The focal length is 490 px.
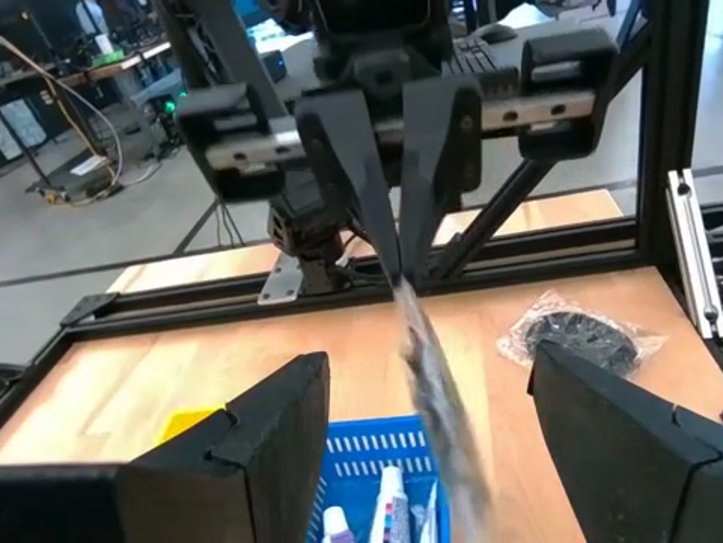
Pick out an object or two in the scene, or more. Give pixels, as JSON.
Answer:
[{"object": "thin silvery toiletry tube", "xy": [428, 370]}]

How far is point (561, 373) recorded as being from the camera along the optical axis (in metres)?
0.090

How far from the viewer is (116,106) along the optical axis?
15.376 feet

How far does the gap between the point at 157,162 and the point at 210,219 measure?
5.855ft

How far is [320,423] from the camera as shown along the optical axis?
0.305ft

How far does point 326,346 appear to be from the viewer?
52.3 centimetres

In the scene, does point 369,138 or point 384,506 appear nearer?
point 369,138

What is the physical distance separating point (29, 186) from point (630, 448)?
19.436 ft

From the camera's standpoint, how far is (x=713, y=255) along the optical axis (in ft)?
1.551

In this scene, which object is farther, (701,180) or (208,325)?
(701,180)

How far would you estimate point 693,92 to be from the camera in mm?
385

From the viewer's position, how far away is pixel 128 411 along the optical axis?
52.6 cm

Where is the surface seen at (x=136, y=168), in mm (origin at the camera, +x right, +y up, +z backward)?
(-2058, 944, -4551)

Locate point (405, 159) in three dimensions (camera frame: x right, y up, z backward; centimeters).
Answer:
(1.7, 4.3, -18.6)

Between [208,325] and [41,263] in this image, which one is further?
[41,263]

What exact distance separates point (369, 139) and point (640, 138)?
34.8 centimetres

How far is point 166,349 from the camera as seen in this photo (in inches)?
23.55

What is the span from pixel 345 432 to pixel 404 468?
0.052 metres
